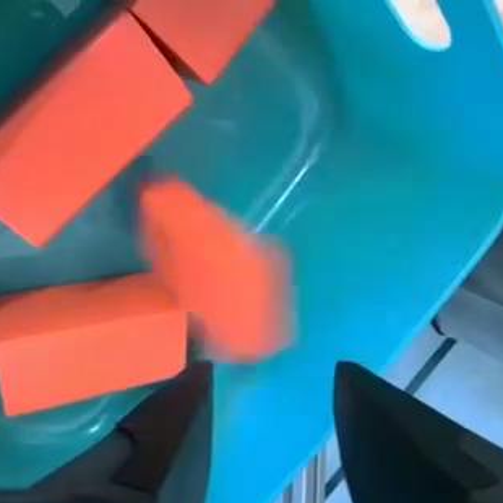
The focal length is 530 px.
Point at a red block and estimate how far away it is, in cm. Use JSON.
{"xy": [88, 338], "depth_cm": 16.8}
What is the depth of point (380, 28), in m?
0.14
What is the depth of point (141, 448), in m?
0.07
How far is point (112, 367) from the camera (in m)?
0.18
